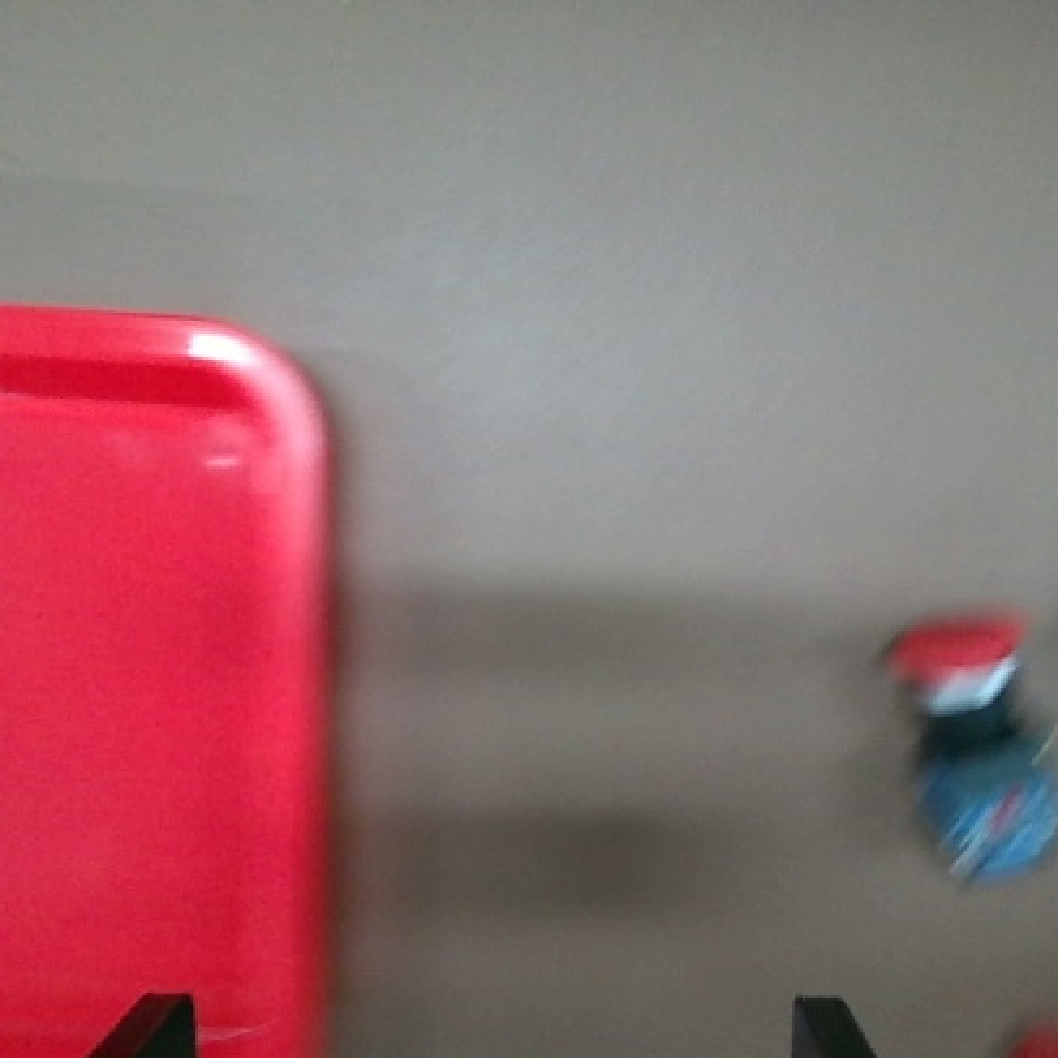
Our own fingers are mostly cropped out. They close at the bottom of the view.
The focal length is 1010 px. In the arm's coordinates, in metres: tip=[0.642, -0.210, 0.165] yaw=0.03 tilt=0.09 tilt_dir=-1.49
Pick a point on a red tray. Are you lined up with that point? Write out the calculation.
Red tray: at (22, 535)
Going straight down, the gripper lands at: (526, 730)
Gap right in the image ~ -0.160 m
Gap up in the image ~ 0.068 m
Image right, in the arm's axes = (cos(yaw), sin(yaw)) = (cos(0.03), sin(0.03)) = (1.000, 0.030)
Image up, in the arm's axes = (-sin(yaw), cos(yaw)) = (-0.030, 1.000)
Move = gap right * image right + gap up * image up = -0.160 * (1.000, 0.030) + 0.068 * (-0.030, 1.000) = (-0.162, 0.063) m
New position = tip + move = (0.642, -0.210) + (-0.162, 0.063) = (0.480, -0.147) m
Length of the move = sqrt((-0.162)**2 + 0.063**2) = 0.174 m
Lined up (within 0.02 m)? 0.174 >= 0.02, so no
